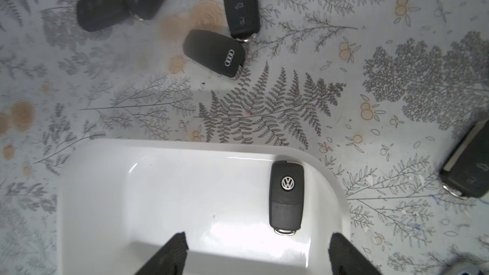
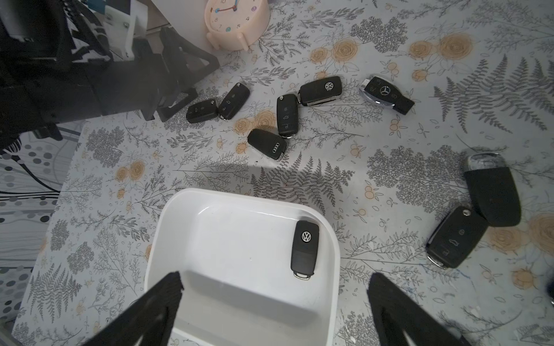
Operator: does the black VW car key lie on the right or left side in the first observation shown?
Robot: left
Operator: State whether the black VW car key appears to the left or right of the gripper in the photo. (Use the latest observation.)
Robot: right
